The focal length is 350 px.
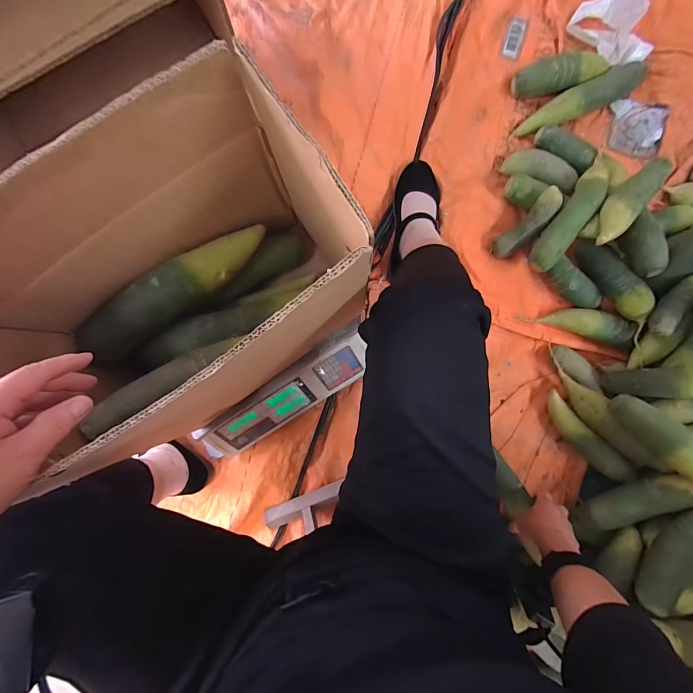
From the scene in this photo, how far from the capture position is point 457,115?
72.9 cm

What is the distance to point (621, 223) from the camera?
0.59 metres

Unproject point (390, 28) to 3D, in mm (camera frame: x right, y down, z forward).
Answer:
(89, -649, 720)

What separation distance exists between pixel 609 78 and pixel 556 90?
10.1 cm

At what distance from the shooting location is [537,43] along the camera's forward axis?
0.73 m

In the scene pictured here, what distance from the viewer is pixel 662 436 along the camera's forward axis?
55.4 cm

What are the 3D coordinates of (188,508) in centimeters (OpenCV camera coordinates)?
(-31.4, 32.3, 70.1)

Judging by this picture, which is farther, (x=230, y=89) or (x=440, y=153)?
(x=440, y=153)

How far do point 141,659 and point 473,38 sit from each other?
110.5 cm

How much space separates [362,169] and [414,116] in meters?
0.15

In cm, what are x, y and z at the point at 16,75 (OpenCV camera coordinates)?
(-33.2, -27.2, 35.5)

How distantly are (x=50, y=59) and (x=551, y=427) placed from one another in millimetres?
904

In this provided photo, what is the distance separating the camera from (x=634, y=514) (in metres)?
0.57

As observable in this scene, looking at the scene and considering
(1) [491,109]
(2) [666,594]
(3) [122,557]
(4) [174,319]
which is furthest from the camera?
(1) [491,109]

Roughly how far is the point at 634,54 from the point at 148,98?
0.95 metres

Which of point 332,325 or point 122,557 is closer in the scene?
point 122,557

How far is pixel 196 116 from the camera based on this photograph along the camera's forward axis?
0.952 ft

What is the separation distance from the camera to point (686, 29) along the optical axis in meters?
0.76

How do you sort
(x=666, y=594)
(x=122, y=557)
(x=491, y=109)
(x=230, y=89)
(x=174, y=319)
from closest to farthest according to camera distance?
(x=230, y=89) → (x=122, y=557) → (x=174, y=319) → (x=666, y=594) → (x=491, y=109)

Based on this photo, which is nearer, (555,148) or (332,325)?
(332,325)

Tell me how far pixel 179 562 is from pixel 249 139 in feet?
1.42

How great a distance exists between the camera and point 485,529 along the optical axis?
0.35 metres

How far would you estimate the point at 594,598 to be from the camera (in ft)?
1.25
